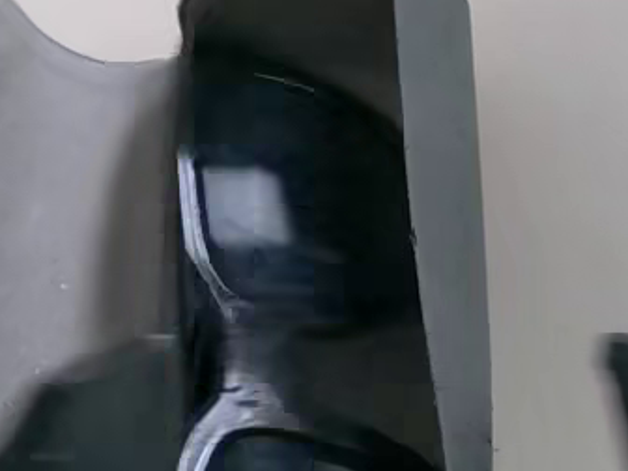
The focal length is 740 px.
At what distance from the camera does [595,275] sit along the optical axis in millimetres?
138

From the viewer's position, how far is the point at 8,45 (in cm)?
15.1

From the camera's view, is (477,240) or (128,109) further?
(128,109)

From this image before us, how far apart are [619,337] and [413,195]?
0.164ft

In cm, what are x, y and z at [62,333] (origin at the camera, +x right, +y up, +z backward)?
(-4.4, -1.7, -12.8)

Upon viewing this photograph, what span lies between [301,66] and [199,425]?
0.206 feet

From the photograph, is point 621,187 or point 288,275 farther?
point 621,187

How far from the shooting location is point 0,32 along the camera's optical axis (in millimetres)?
153

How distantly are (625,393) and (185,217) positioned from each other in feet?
0.235

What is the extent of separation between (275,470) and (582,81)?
106 millimetres

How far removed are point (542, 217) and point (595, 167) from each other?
17 mm

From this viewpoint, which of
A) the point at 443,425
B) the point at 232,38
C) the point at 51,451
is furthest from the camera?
the point at 232,38

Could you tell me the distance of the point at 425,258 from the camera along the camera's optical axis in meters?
0.107

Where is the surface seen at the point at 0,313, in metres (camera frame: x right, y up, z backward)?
(-0.054, -0.014, -0.127)

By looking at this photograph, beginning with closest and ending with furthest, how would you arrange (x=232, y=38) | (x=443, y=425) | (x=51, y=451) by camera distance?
(x=51, y=451) < (x=443, y=425) < (x=232, y=38)

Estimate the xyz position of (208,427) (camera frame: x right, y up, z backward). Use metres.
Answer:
(-0.016, -0.029, -0.110)

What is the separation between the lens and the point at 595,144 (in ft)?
0.497

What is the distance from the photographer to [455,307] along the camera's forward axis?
0.106 metres

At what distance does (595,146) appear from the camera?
151 mm

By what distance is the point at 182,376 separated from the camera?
10.6cm

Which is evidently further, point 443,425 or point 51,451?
point 443,425

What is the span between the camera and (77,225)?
0.136m

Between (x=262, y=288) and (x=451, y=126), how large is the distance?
3.9cm
